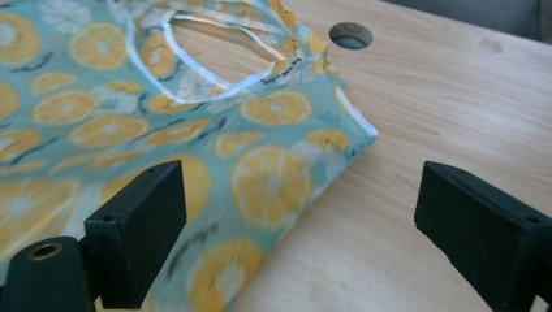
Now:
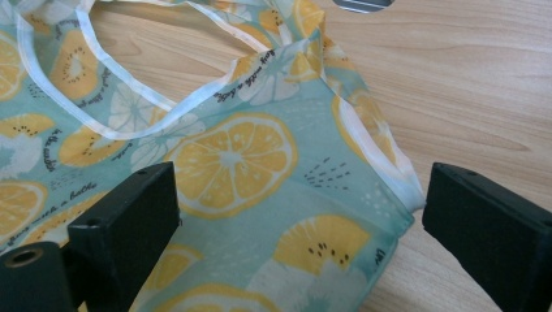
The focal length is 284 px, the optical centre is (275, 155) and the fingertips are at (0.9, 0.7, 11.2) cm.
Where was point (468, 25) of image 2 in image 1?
[412, 65]
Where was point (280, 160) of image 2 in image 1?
[304, 110]
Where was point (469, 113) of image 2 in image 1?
[407, 112]
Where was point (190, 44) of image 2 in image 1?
[236, 53]
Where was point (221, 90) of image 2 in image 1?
[265, 78]
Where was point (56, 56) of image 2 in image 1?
[140, 49]
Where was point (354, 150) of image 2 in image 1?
[344, 110]
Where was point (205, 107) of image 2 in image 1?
[255, 86]
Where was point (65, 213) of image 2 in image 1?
[164, 133]
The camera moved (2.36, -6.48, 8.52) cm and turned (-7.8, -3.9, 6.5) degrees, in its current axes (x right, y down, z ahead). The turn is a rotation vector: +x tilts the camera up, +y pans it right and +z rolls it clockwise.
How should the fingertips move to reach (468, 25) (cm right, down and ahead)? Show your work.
Match in image 1: (412, 65)
Lens distortion: small
With the camera's turn undone = (412, 65) rotated by (7.8, 3.9, -6.5) degrees = (431, -2)
Parallax in x = 431 - 468 = -37 px
Pixels from centre = 431 - 275 = 156 px
Depth = (focal length * move right - pixels from centre * move ahead) / parallax = (284 * 2.36 - 156 * 8.52) / (-37) = (670.24 - 1329.12) / (-37) = -658.88 / (-37) = 17.8 cm
Right of the camera: about 12.2 cm
Down from the camera: about -8.3 cm
Offset = (right, down, depth) - fingertips = (12.2, -8.3, 17.8) - (0.9, 0.7, 11.2) = (11.3, -9.0, 6.6) cm
Between the fingers? no
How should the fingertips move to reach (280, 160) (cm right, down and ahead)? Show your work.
Match in image 1: (304, 110)
Lens distortion: small
With the camera's turn undone = (304, 110) rotated by (7.8, 3.9, -6.5) degrees = (317, 64)
Parallax in y = 64 - 160 = -96 px
Pixels from centre = 64 - 155 = -91 px
Depth = (focal length * move down - pixels from centre * move ahead) / parallax = (284 * (-6.48) - (-91) * 8.52) / (-96) = (-1840.32 - (-775.32)) / (-96) = -1065 / (-96) = 11.1 cm
Right of the camera = (x - centre x) * depth / focal length = (280 - 275) * 11.1 / 284 = 0.2 cm
Down from the camera = (y - centre y) * depth / focal length = (160 - 155) * 11.1 / 284 = 0.2 cm
Offset = (right, down, depth) - fingertips = (0.2, 0.2, 11.1) - (0.9, 0.7, 11.2) = (-0.7, -0.5, -0.1) cm
Between the fingers? yes
